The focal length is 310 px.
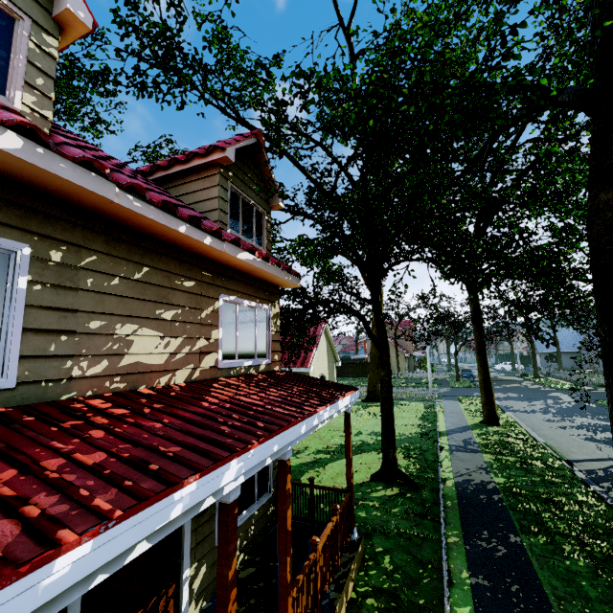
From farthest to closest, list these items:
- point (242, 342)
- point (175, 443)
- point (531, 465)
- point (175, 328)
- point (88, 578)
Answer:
point (531, 465), point (242, 342), point (175, 328), point (175, 443), point (88, 578)

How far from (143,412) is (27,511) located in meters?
1.70

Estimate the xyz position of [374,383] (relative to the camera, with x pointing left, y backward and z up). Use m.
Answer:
(-5.79, -25.91, -6.52)

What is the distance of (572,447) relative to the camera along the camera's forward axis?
45.3 feet

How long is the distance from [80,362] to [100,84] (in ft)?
58.5

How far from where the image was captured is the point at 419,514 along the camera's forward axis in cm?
812

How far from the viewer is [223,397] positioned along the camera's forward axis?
4.46 m

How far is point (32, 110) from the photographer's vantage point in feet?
10.5

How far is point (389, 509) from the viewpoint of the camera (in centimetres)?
831

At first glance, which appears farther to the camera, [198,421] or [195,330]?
[195,330]

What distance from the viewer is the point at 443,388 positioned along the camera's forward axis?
34938 mm

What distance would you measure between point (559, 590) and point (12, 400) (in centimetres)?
906

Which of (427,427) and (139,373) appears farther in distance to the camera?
(427,427)

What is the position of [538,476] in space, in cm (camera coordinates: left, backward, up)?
(-812, -1071, -594)

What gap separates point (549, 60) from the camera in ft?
15.3

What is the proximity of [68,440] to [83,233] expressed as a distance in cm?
236

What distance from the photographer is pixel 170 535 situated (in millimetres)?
4477

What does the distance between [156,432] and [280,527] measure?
2191 millimetres

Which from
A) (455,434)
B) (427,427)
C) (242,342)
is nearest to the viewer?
(242,342)

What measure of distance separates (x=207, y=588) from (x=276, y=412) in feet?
11.4

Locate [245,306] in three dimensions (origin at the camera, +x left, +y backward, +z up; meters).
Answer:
(1.34, -6.75, -0.01)

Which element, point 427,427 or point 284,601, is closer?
point 284,601

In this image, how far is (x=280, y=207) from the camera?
26.6ft
